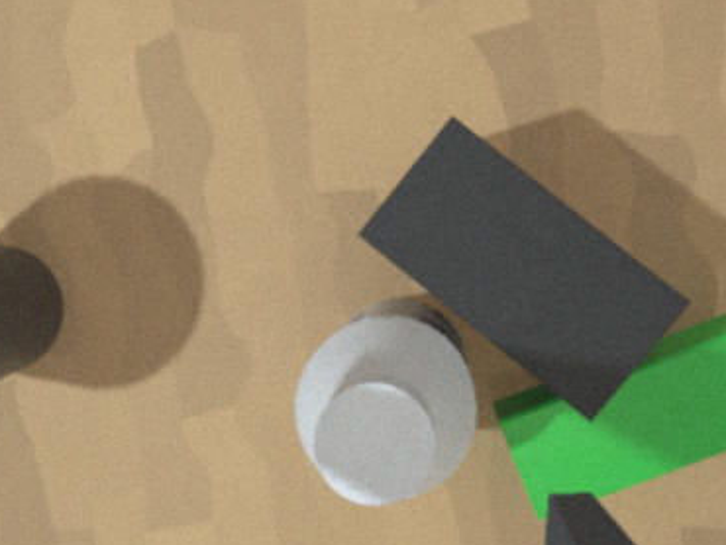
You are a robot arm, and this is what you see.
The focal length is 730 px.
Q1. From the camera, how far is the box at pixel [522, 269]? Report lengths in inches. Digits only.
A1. 8.6

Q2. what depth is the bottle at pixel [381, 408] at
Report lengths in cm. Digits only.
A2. 18.0

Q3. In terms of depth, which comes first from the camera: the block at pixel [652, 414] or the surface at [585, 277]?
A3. surface at [585, 277]

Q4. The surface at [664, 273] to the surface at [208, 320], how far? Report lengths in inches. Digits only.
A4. 7.3

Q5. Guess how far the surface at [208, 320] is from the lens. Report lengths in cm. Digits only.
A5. 30.7

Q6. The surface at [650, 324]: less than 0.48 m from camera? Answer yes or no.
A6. yes

